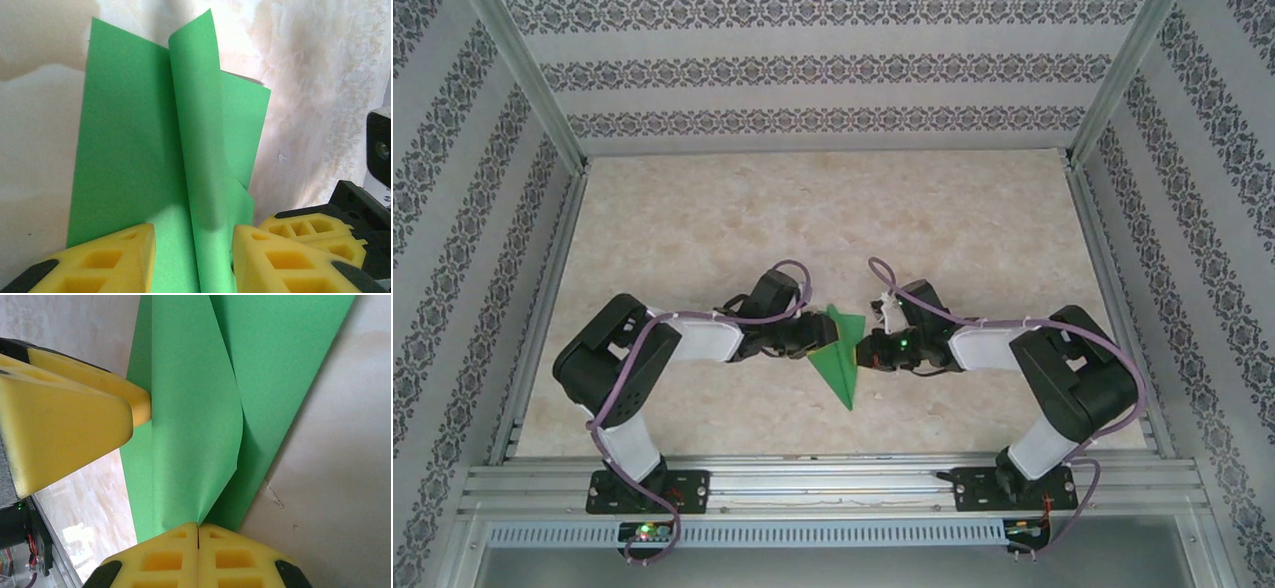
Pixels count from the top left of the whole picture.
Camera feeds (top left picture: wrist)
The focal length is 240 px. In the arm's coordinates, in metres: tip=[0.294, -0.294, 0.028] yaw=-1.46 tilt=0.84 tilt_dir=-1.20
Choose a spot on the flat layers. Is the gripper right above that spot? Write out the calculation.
Flat layers: pixel (122, 152)
Spot straight below the gripper: (171, 223)
Error right in the image ≈ -0.020 m
Error up in the image ≈ 0.035 m
Image right, in the arm's axes = (cos(yaw), sin(yaw)) = (cos(-1.46), sin(-1.46)) = (0.111, -0.994)
Image up, in the arm's axes = (-sin(yaw), cos(yaw)) = (0.994, 0.111)
Move = error right × image right + error up × image up = -0.020 × (0.111, -0.994) + 0.035 × (0.994, 0.111) = (0.033, 0.024) m
Target = tip + move = (0.294, -0.294) + (0.033, 0.024) = (0.327, -0.270) m
Length of the move = √(0.033² + 0.024²) = 0.041 m
Lined up (within 0.02 m)? 0.041 ≥ 0.02, so no
